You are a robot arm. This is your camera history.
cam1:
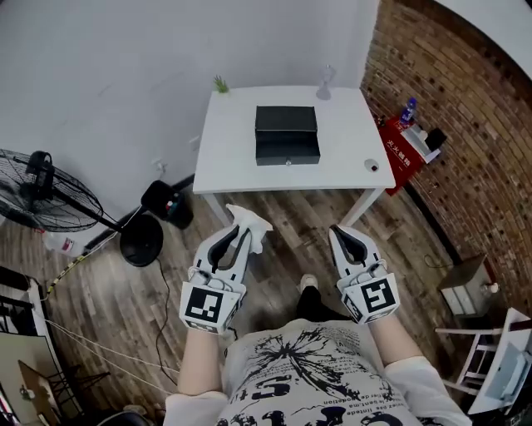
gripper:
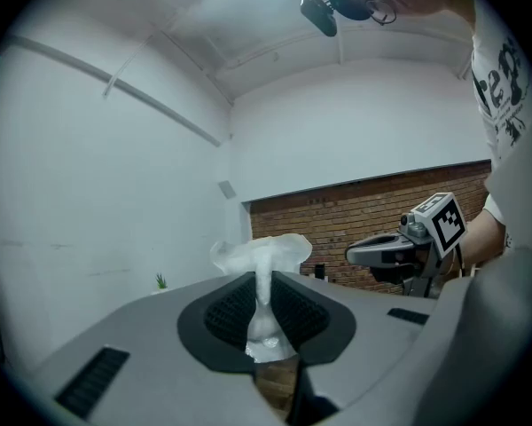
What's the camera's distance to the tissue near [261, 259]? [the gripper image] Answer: Approx. 0.12 meters
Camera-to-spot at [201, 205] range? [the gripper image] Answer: Approx. 1.34 meters
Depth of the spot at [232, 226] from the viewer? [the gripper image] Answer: Approx. 1.68 meters
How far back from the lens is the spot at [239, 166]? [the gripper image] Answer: Approx. 1.76 meters
